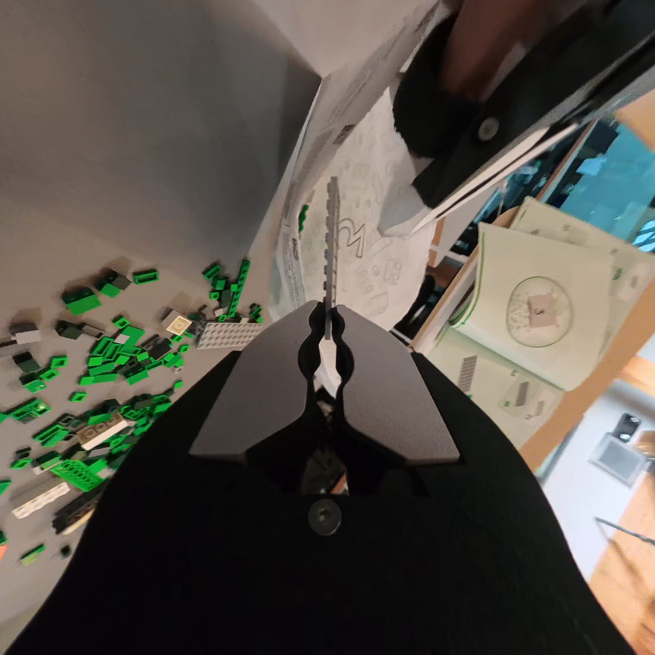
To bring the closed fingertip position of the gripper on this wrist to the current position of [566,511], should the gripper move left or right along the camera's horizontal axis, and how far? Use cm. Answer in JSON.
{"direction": "right", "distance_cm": 254.2}

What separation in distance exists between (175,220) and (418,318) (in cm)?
217.6

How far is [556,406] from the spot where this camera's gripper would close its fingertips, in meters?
0.391

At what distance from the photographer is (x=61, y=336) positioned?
0.177 m

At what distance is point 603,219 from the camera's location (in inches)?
149.43

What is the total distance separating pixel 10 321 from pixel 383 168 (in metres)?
0.232

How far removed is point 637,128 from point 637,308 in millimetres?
505

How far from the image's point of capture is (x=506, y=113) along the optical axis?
0.254 feet

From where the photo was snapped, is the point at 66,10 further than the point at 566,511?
No

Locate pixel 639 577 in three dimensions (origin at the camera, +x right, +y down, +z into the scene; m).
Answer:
(2.922, 2.337, 2.574)

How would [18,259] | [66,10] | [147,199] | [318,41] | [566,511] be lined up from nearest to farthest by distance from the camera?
1. [66,10]
2. [18,259]
3. [147,199]
4. [318,41]
5. [566,511]

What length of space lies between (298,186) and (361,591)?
17.6 cm

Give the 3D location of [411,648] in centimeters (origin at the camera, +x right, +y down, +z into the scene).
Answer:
(1.1, 4.3, 3.7)

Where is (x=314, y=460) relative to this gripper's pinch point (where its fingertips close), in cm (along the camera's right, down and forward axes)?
(-18.7, 189.1, 375.7)

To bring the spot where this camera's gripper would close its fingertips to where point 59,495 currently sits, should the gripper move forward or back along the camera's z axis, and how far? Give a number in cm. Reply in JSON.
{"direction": "forward", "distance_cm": 9.8}

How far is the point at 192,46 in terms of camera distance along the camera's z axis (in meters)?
0.155

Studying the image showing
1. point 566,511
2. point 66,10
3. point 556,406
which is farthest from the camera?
point 566,511

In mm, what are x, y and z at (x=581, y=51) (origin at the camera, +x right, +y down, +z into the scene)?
(58, -64, 63)

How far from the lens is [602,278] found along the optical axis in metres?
0.334

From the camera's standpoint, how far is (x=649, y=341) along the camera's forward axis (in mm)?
3034

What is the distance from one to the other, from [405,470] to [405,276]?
12.3 centimetres

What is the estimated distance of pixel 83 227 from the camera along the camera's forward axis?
16.3cm

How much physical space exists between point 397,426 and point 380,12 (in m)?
0.338

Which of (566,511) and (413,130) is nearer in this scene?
(413,130)

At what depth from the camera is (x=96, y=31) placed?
0.418 feet

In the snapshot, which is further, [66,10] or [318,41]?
[318,41]

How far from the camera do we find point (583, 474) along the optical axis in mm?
3003
